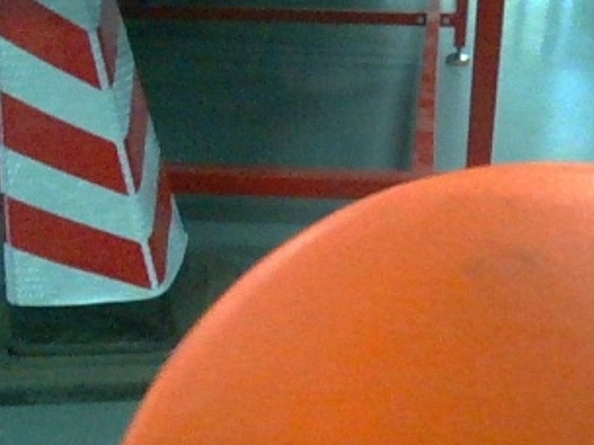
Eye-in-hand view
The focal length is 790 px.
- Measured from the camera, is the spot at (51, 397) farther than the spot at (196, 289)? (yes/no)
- No
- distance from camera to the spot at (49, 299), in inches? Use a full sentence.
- The camera sees the spot at (49, 299) at a depth of 41.8 inches.
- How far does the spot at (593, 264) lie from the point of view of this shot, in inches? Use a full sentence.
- The camera sees the spot at (593, 264) at a depth of 3.1 inches.
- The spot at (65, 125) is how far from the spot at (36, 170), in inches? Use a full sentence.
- Measured in 3D, the distance from the spot at (36, 170) to the spot at (65, 125) is 2.7 inches.
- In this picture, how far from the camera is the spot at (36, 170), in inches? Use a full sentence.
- The spot at (36, 170) lies at roughly 40.0 inches from the camera.
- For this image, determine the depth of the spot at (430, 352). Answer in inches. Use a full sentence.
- The scene depth at the spot at (430, 352) is 2.9 inches.
